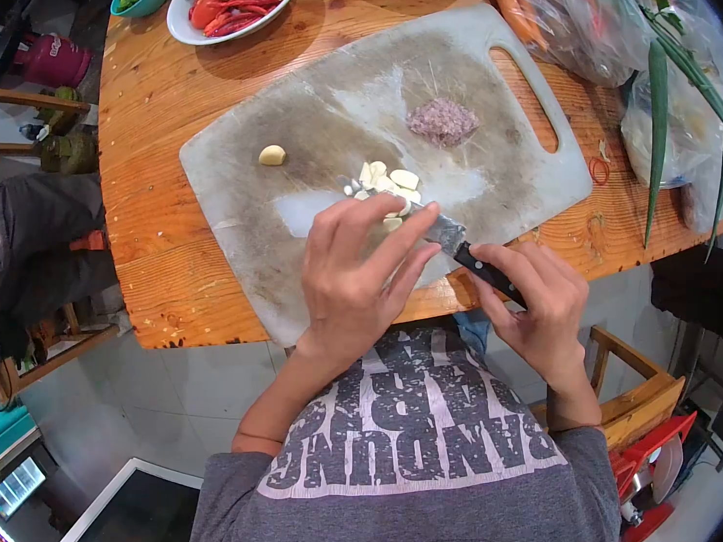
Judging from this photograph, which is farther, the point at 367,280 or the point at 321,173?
the point at 321,173

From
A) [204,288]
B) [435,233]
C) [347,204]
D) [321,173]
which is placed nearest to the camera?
[347,204]

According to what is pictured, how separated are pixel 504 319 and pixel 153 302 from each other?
0.38m

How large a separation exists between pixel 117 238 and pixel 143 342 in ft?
0.47

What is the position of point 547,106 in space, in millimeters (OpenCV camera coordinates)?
(203, -172, 237)

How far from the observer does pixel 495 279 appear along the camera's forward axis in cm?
22.3

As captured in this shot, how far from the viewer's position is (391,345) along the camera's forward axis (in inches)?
13.34

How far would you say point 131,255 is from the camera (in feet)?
0.96

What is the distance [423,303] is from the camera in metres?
0.30

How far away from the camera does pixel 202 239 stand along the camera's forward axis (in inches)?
11.35

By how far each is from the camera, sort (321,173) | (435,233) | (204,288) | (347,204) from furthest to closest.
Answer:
(204,288), (321,173), (435,233), (347,204)

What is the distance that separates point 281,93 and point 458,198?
0.648ft

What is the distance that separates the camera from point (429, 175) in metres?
0.26

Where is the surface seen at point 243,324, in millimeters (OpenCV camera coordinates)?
(-128, 59, 306)

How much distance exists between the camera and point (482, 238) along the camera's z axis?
26.8 cm

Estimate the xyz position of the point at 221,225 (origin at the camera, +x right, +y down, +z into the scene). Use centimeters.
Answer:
(-13.9, -4.6, 27.3)

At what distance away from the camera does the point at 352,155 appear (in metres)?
0.26

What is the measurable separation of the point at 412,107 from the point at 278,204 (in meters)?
0.16

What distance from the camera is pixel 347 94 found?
24.5 cm

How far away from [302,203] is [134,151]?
0.23 m

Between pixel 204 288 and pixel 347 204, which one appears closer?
pixel 347 204

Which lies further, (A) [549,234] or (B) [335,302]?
(A) [549,234]

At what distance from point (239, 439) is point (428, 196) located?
342 millimetres
